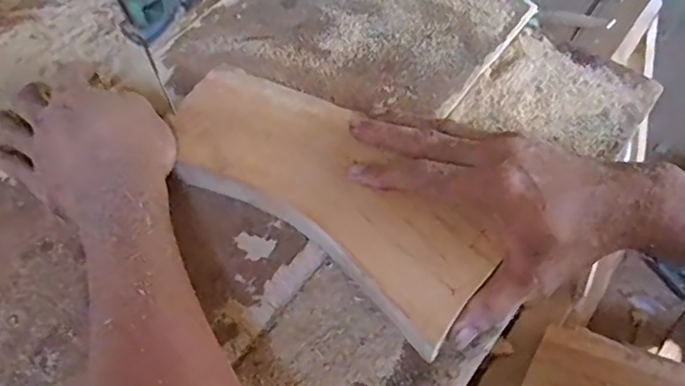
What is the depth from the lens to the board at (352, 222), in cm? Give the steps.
Opposite edges: (192, 90), (472, 295)
Actual size across the line of sight ≈ 23.5 cm
Apparent size = sqrt((472 - 192)^2 + (295 - 90)^2) = 347 px
Focal length ≈ 560 px
Depth = focal length * actual size / apparent size = 560 * 23.5 / 347 = 37.9 cm
